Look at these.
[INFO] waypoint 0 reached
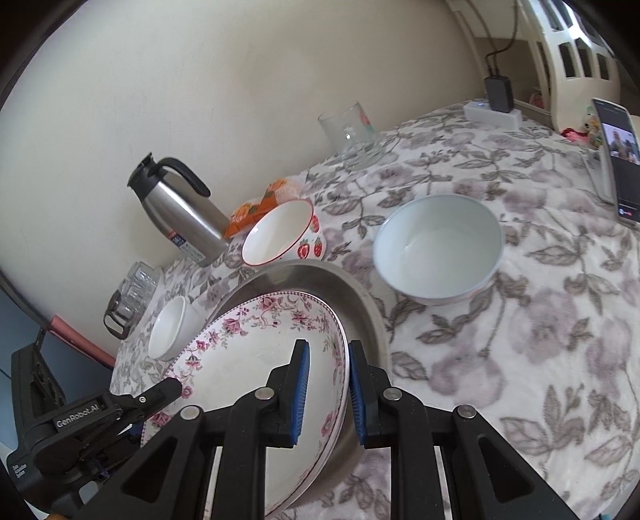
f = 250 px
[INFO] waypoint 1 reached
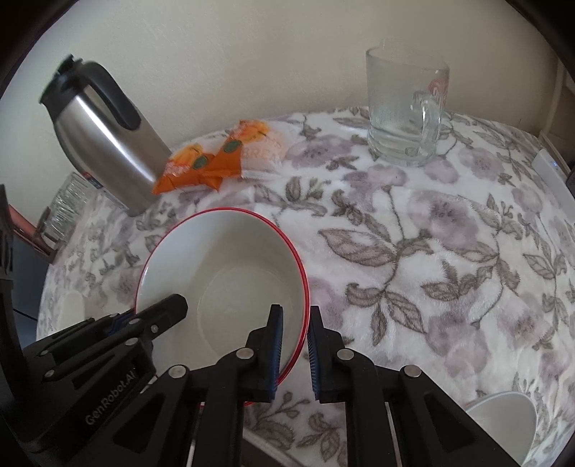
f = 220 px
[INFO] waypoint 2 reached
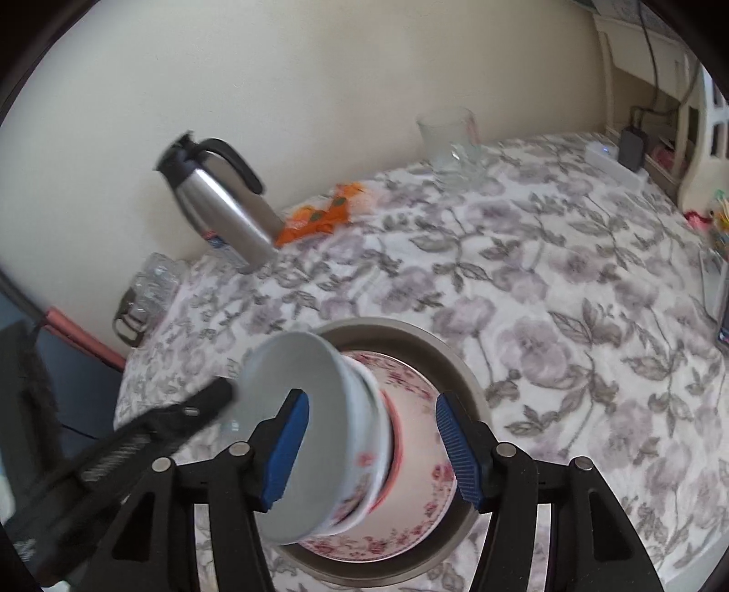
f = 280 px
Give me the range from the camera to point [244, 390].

About 16.4 centimeters

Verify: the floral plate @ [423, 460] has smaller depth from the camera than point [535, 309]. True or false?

True

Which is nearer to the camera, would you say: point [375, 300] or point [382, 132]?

Point [375, 300]

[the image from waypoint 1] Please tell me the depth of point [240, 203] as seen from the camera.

About 22.2 centimeters

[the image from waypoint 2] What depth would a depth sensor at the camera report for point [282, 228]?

About 43.3 centimeters

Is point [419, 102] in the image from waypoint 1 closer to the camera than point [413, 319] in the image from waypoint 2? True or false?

True

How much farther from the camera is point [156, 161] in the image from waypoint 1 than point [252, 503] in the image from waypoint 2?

19.6 centimeters

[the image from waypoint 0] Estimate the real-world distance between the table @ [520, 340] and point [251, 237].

About 34.5 centimeters

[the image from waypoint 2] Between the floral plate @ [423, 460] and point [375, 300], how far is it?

About 19.6 centimeters

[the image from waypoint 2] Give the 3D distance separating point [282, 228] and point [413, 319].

About 27.7 centimeters

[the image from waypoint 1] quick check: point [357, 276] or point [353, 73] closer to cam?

Point [357, 276]

